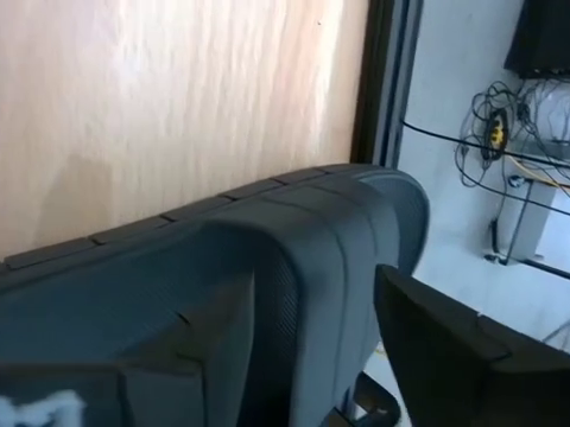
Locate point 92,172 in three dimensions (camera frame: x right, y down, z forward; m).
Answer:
(-0.066, -0.014, 0.130)

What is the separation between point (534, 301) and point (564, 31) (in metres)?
1.950

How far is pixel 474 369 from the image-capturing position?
6.1cm

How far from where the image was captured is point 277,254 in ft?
0.366

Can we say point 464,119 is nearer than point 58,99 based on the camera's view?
No

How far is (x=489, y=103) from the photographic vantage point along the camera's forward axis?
6.408ft

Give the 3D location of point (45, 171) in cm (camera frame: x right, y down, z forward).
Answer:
(-7.7, -1.4, 12.1)

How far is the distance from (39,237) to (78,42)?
64 millimetres

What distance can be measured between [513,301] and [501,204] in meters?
0.869

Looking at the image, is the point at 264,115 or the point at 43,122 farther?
the point at 264,115

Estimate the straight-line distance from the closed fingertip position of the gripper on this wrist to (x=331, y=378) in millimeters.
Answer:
46

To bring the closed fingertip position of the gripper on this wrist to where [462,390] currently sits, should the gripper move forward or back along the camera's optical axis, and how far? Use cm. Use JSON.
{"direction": "back", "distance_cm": 4.5}

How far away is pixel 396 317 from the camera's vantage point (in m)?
0.089

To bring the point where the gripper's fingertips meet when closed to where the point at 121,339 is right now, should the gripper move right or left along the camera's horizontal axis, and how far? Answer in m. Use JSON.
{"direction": "left", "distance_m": 0.056}

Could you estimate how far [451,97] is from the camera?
1.756m

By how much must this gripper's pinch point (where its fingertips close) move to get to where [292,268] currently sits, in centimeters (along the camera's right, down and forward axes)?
(-0.5, -0.3, 0.2)

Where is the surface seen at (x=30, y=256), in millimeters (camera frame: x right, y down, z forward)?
(-82, 14, 120)

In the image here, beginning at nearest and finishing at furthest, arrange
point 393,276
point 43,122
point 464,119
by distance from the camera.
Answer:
1. point 393,276
2. point 43,122
3. point 464,119

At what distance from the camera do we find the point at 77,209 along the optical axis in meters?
0.130

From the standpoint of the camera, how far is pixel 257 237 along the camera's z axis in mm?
114

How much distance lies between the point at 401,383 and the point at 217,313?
1.79 inches

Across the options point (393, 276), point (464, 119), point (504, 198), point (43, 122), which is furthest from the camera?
point (504, 198)

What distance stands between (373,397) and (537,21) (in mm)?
2196

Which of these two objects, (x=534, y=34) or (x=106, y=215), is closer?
(x=106, y=215)

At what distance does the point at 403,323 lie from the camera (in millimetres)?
86

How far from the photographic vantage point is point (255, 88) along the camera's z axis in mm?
160

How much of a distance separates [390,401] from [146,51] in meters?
0.349
